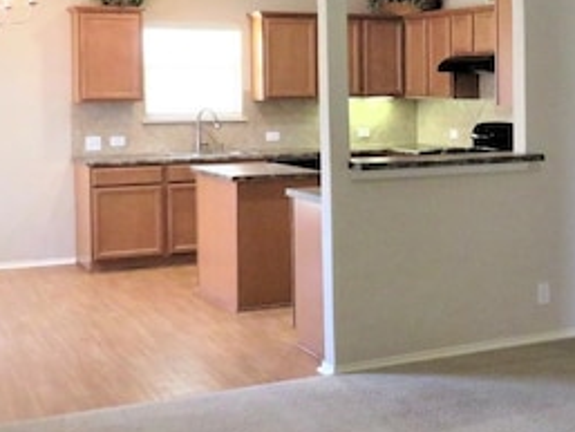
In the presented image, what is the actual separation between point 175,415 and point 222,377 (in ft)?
2.11

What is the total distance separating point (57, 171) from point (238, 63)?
1862 mm

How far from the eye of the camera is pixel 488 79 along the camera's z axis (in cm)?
826

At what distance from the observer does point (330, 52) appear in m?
4.92

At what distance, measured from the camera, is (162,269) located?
8381 mm

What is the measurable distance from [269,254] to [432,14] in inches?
123

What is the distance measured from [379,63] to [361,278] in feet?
14.3

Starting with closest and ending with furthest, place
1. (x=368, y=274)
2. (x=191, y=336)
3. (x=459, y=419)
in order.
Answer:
(x=459, y=419), (x=368, y=274), (x=191, y=336)

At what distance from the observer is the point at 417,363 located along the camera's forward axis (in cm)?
517

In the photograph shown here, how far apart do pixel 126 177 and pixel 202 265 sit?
1.39 meters

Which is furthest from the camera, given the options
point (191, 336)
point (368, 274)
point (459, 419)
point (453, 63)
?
point (453, 63)

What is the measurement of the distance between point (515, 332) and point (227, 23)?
4683 millimetres

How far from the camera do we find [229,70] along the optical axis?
9167 millimetres

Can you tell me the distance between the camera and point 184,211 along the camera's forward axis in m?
8.46

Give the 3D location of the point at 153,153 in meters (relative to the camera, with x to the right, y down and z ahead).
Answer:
(-1.17, -0.57, 8.92)

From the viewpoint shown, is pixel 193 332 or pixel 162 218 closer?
pixel 193 332

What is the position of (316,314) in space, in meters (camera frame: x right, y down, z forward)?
(0.17, 0.52, 5.42)

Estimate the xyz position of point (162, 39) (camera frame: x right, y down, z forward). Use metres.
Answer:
(-1.11, -1.59, 8.92)

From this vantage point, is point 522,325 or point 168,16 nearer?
point 522,325

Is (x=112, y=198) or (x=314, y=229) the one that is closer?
(x=314, y=229)

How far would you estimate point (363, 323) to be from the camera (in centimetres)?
511

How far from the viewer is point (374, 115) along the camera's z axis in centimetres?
954

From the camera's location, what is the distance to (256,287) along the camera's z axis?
663 cm
